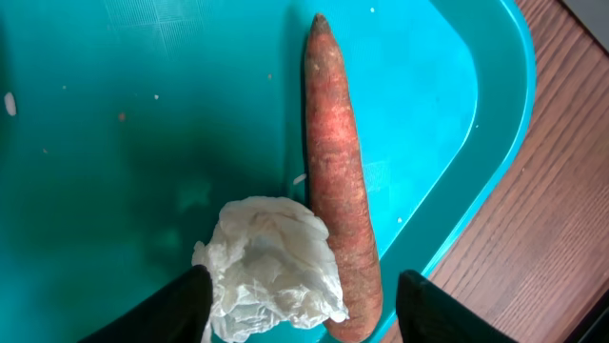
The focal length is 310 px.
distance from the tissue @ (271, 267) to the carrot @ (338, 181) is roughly 36 mm
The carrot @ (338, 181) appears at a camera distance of 108 mm.
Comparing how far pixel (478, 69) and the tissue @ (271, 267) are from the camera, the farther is pixel (478, 69).
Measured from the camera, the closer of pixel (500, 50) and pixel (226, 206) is pixel (226, 206).
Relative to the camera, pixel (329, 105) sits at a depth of 103 mm.
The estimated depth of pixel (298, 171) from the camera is 123 mm.
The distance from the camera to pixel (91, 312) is 115 mm.
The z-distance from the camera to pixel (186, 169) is 110 mm.
